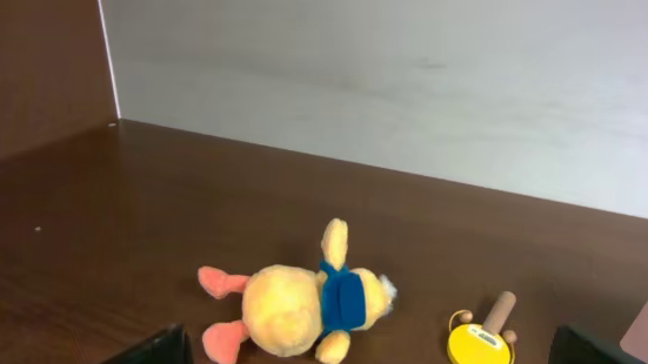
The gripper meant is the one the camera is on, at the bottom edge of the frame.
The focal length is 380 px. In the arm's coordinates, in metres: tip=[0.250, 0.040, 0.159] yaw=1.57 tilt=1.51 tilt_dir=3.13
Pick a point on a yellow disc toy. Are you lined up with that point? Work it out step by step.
Yellow disc toy: pixel (480, 348)
Spot straight below the gripper: below the image
Gap right in the image ~ 0.114 m
Gap up in the image ~ 0.153 m
Image right, in the arm's axes = (cos(yaw), sin(yaw)) = (cos(1.57), sin(1.57)) = (0.001, 1.000)
Image up, in the arm's axes = (-sin(yaw), cos(yaw)) = (-1.000, 0.001)
Move = gap right * image right + gap up * image up = 0.114 * (0.001, 1.000) + 0.153 * (-1.000, 0.001) = (-0.153, 0.114) m
New position = tip + move = (0.250, 0.040) + (-0.153, 0.114) = (0.097, 0.154) m
Distance to move = sqrt((-0.153)**2 + 0.114**2) = 0.191 m
Lined up (within 0.02 m)? 0.191 >= 0.02, so no
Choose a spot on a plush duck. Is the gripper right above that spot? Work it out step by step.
Plush duck: pixel (294, 308)
Spot straight below the gripper: below the image
Gap right in the image ~ -0.037 m
Gap up in the image ~ 0.133 m
Image right, in the arm's axes = (cos(yaw), sin(yaw)) = (cos(1.57), sin(1.57)) = (0.001, 1.000)
Image up, in the arm's axes = (-sin(yaw), cos(yaw)) = (-1.000, 0.001)
Move = gap right * image right + gap up * image up = -0.037 * (0.001, 1.000) + 0.133 * (-1.000, 0.001) = (-0.133, -0.037) m
New position = tip + move = (0.250, 0.040) + (-0.133, -0.037) = (0.117, 0.003) m
Distance to move = sqrt((-0.133)**2 + (-0.037)**2) = 0.138 m
Lined up (within 0.02 m)? 0.138 >= 0.02, so no
